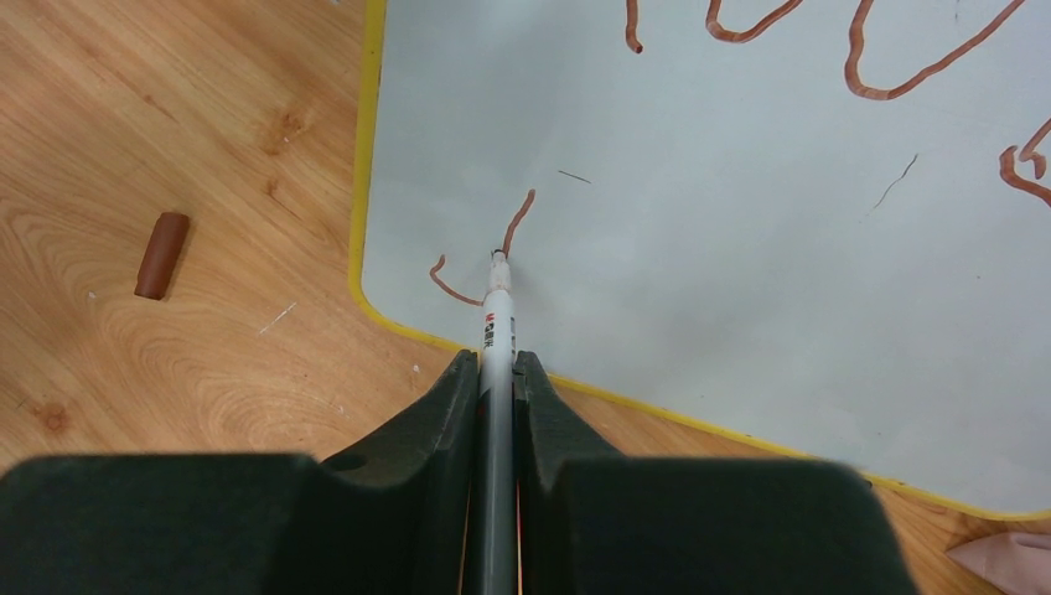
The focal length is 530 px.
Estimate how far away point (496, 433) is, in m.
0.115
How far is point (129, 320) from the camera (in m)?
0.247
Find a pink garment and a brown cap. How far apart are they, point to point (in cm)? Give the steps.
Pink garment: pixel (1009, 557), depth ~ 26.1 cm
Brown cap: pixel (172, 223), depth ~ 25.0 cm
Difference in the image plane ~ 43.6 cm
Depth difference = 26.1 - 25.0 = 1.1 cm
Straight-line distance = sqrt(difference in the image plane**2 + depth difference**2) = sqrt(43.6**2 + 1.1**2) = 43.6 cm
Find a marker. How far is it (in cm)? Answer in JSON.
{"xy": [497, 508], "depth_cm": 10.1}
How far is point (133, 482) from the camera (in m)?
0.033
